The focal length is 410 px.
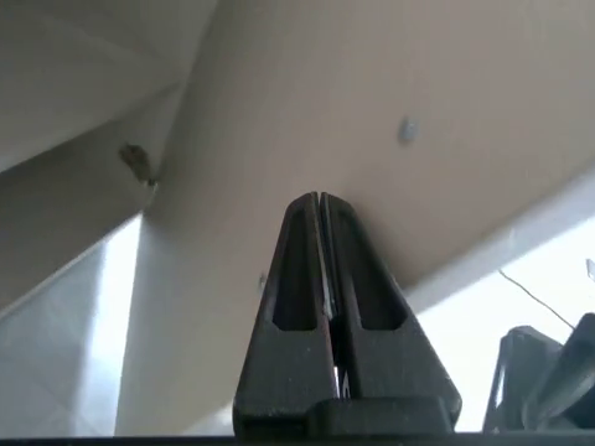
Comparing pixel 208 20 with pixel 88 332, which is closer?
pixel 208 20

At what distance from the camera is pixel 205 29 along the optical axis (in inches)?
17.20

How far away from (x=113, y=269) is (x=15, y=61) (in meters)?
0.436

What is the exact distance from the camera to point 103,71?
430 millimetres

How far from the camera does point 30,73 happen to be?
38.1 cm

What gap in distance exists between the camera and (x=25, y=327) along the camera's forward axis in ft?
2.031

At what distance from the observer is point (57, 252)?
56.2 cm

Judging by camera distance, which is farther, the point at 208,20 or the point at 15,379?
the point at 15,379

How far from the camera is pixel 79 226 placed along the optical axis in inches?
23.64

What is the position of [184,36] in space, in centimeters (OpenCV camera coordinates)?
(-12.9, -21.2, 45.3)

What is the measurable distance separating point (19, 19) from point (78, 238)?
29.7 cm

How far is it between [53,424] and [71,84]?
0.488 meters

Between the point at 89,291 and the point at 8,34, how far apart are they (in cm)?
44.0

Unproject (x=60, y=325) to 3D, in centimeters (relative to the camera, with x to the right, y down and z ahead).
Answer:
(-39.2, 16.9, 64.8)

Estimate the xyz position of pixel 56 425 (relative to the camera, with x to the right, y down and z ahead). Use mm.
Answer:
(-355, 299, 573)

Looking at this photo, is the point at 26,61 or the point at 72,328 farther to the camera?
the point at 72,328

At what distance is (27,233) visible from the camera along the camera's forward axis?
21.75 inches

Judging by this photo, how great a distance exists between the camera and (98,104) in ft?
1.313

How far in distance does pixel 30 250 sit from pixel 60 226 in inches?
2.20

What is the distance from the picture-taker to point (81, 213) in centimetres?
61.0

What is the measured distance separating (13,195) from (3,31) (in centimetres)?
25.5
